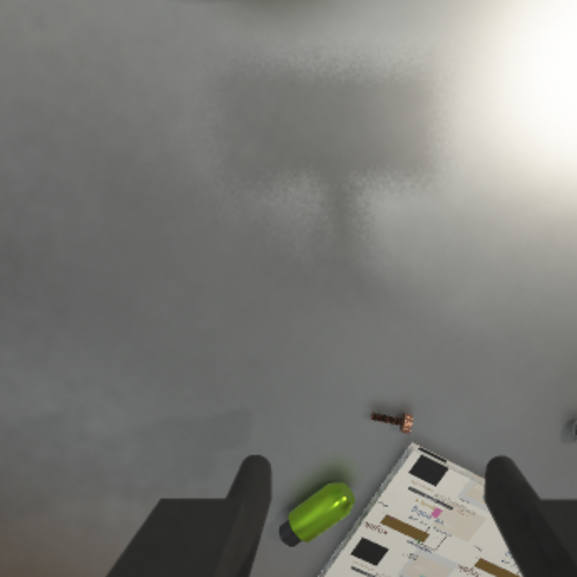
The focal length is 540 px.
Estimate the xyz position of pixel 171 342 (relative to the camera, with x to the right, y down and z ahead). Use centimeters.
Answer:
(-6.6, 3.2, 32.3)

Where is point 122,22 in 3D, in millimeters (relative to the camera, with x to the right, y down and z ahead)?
(-74, -121, 283)

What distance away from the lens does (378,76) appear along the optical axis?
275 millimetres

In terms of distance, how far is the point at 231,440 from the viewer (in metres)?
0.336

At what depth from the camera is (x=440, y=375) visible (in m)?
0.310

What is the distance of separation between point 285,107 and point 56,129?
114 millimetres

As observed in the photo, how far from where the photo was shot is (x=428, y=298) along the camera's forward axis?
299mm

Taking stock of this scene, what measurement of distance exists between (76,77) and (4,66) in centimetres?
3.3

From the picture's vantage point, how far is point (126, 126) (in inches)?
11.62

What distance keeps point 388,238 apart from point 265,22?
11.7 centimetres

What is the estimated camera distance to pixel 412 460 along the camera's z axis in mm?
316

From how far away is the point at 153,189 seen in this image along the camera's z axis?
302 millimetres

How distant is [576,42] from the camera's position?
26.0 cm
